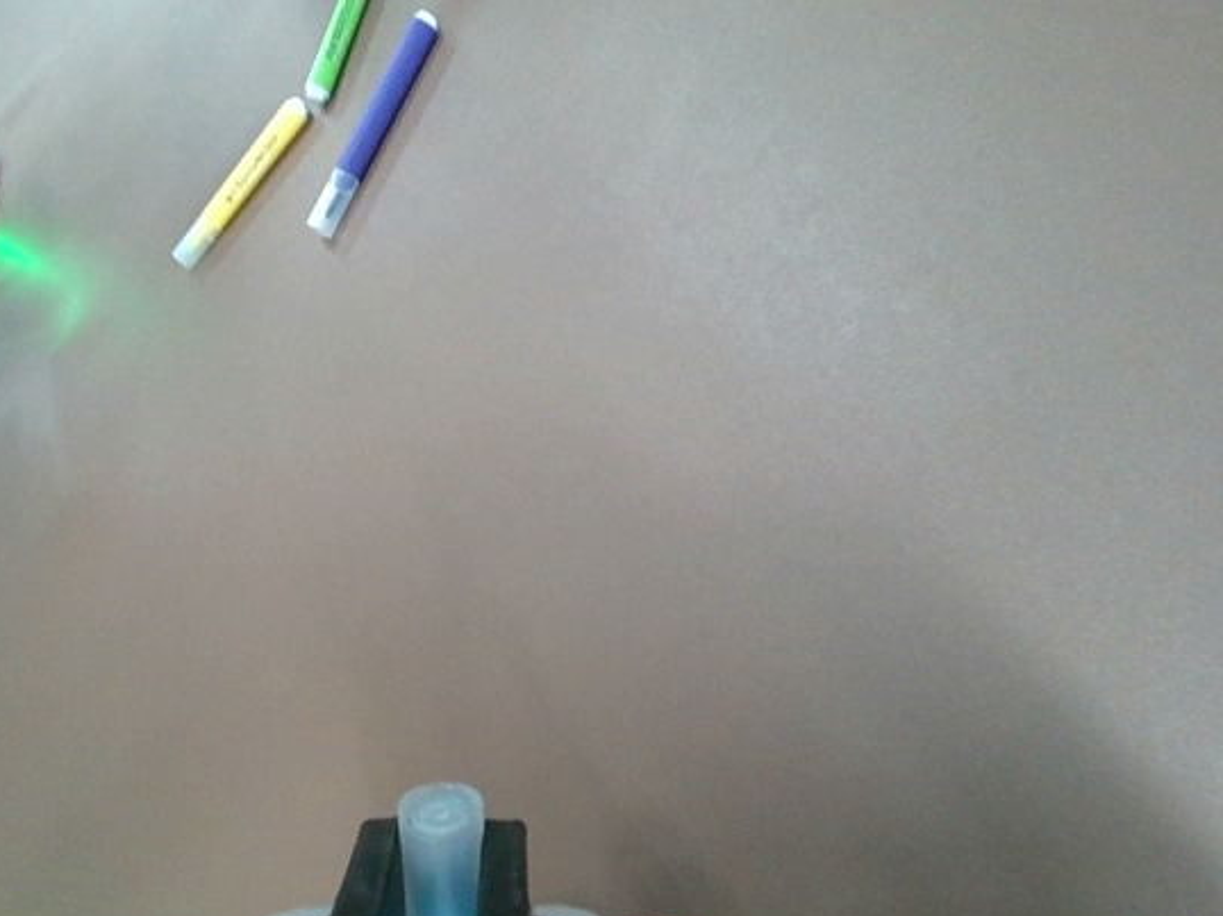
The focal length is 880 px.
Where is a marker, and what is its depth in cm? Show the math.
Location: (292, 119)
Edges: (179, 263), (303, 103)
Apparent span = √((303 - 179)² + (263 - 103)²) = 202 px
Actual span ≈ 13.4 cm
Depth = focal length · actual span / apparent span = 880 · 13.4 / 202 = 58.4 cm
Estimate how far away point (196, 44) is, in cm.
71.0
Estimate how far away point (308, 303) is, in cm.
49.1
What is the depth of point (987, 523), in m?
0.242
